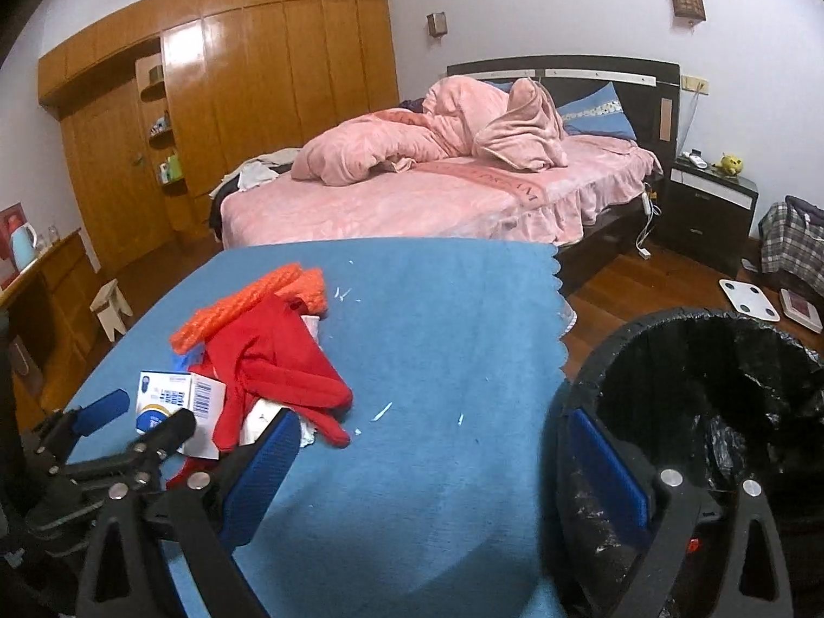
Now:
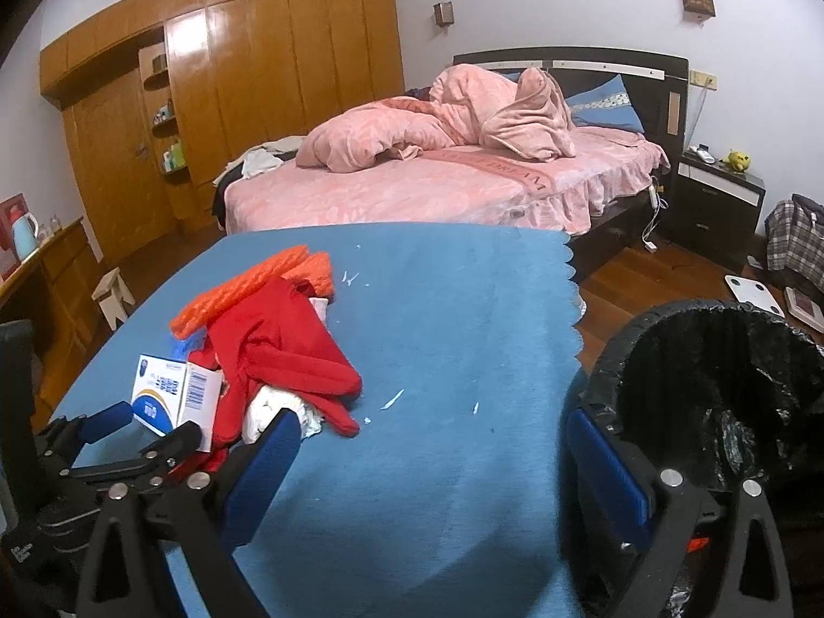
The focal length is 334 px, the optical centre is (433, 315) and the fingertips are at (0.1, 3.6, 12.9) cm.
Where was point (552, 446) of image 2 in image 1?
[534, 455]
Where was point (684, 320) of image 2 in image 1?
[669, 329]
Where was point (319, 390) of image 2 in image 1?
[312, 403]
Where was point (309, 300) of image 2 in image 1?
[301, 318]
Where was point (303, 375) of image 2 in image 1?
[297, 390]
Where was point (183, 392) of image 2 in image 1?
[190, 402]
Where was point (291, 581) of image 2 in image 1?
[290, 582]
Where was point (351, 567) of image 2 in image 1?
[346, 569]
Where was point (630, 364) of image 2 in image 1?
[611, 375]
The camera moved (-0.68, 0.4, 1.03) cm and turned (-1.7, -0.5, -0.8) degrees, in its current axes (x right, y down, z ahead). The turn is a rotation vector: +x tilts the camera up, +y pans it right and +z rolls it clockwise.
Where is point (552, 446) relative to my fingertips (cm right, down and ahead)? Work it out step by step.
In image 1: (534, 455)
Lens distortion: large, but it mostly cancels out here
With the camera's turn undone = (534, 455) rotated by (1.7, 0.5, 0.8) degrees = (534, 445)
Disparity in x = 534 − 552 = -18 px
Pixels from centre = 534 − 433 = 101 px
Depth = (focal length × move right − pixels from centre × move ahead) / disparity = (334 × (-0.68) − 101 × 1.03) / (-18) = (-227.12 − 104.03) / (-18) = -331.15 / (-18) = 18.4 cm
Right of the camera ≈ 7.2 cm
Down from the camera ≈ 8.0 cm
Offset = (right, down, depth) − fingertips = (7.2, 8.0, 18.4) − (0.1, 3.6, 12.9) = (7.1, 4.4, 5.5) cm
Between the fingers? no
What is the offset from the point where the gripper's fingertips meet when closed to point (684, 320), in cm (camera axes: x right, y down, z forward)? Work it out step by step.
In image 1: (669, 329)
Lens distortion: too large to triangulate
Depth ≈ 23.6 cm
Right of the camera ≈ 22.3 cm
Down from the camera ≈ 0.5 cm
Offset = (right, down, depth) − fingertips = (22.3, 0.5, 23.6) − (0.1, 3.6, 12.9) = (22.2, -3.1, 10.7) cm
Between the fingers? no
